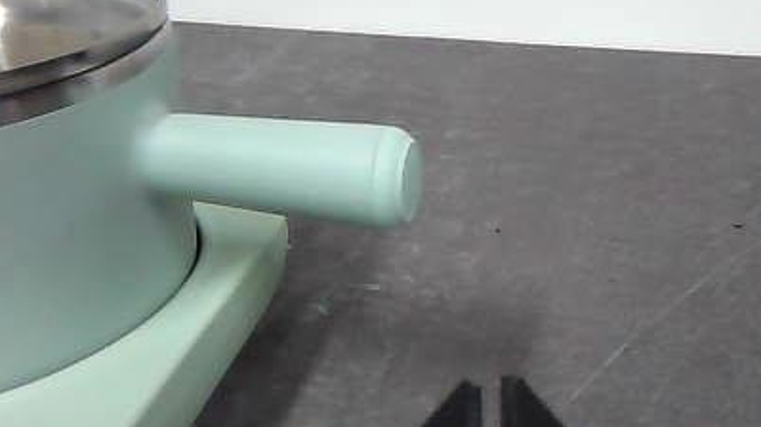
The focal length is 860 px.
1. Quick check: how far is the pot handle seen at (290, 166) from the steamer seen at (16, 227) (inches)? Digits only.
3
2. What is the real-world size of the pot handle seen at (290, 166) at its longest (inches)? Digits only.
3
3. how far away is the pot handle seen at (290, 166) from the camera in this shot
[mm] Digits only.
253
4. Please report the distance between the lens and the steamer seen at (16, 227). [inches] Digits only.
9
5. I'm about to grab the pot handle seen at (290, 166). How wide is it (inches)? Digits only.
1
